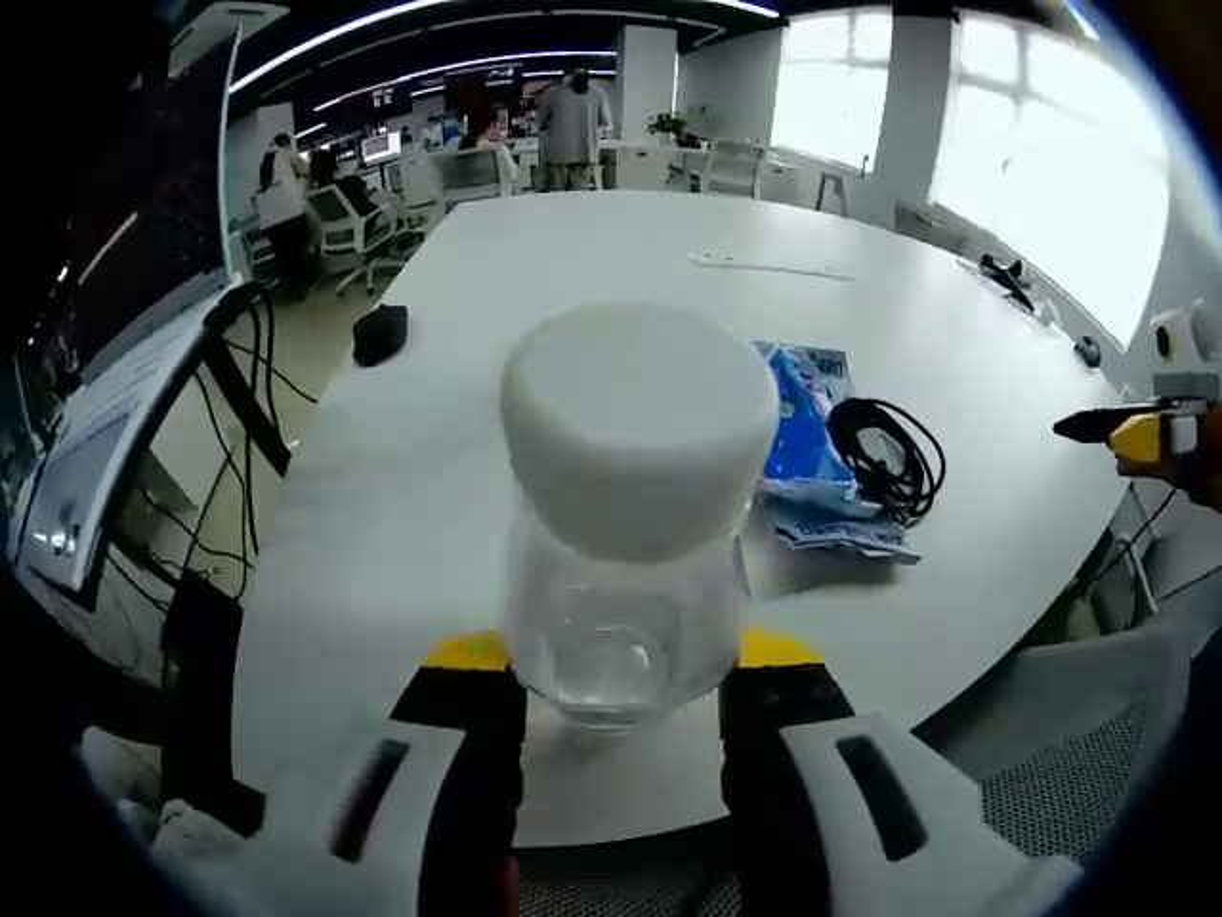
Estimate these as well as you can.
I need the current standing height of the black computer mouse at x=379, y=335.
approximately 3.3cm
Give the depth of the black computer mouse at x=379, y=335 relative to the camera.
approximately 33.6cm
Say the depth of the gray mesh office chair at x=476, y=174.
approximately 191.0cm
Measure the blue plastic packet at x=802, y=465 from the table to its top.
approximately 5.0cm
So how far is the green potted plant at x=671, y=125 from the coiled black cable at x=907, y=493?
approximately 387.2cm
